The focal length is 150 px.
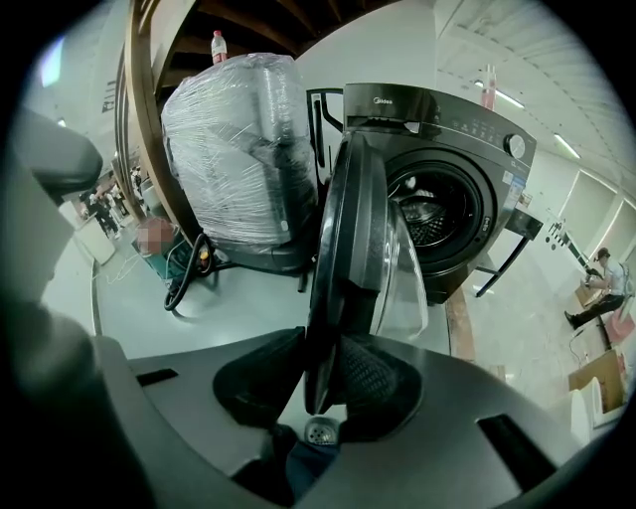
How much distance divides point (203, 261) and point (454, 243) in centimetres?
142.7

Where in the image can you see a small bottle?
(219,45)

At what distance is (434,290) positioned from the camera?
0.621 m

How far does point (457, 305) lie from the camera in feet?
2.267

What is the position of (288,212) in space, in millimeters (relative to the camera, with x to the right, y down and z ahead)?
(-148, -206, 674)

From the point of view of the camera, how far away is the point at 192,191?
2.012ft

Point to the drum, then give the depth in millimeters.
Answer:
(429,216), 785 millimeters

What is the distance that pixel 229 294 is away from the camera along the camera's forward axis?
32.52 inches

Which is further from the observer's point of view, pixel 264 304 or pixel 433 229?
pixel 264 304

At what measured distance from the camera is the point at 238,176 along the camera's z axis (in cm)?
52.2

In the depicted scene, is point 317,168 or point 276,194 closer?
point 276,194

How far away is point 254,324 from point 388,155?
89.3cm

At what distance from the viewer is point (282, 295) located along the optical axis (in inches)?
32.27

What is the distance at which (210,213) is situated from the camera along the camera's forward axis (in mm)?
682

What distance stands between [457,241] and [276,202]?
0.754m

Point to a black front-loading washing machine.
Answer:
[452,138]

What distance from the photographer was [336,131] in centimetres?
97.2

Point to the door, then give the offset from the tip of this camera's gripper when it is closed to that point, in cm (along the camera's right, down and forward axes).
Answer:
[344,250], offset (2.2, -5.7, -1.0)

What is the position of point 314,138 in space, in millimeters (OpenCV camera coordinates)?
(-48, -944, 1022)

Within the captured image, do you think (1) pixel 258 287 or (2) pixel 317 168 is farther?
(2) pixel 317 168

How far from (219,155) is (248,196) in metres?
0.211
